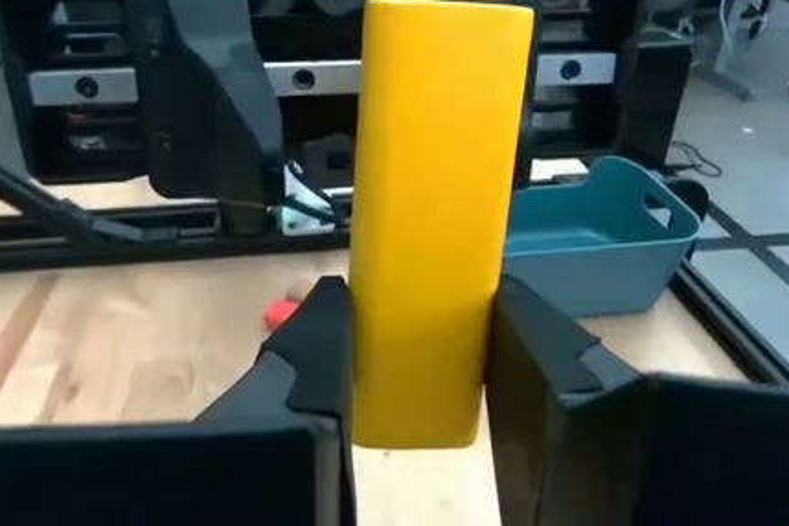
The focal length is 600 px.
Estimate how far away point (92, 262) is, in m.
0.558
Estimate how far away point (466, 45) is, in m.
0.089
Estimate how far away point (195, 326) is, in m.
0.486
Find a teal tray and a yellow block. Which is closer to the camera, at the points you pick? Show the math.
Teal tray: at (596, 251), depth ≈ 43.2 cm
Yellow block: at (444, 48), depth ≈ 8.9 cm
Compare the depths: 8.9 < 43.2
Answer: yellow block
